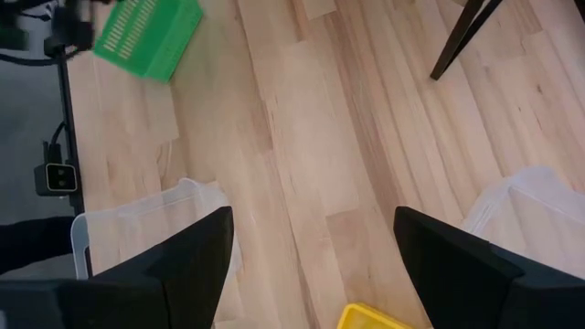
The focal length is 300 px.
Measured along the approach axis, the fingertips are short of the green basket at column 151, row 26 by 36 centimeters.
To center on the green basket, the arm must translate left.
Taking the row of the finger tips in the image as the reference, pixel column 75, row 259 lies below it.
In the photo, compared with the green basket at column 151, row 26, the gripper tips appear lower.
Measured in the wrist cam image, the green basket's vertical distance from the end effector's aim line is 10 centimeters up.
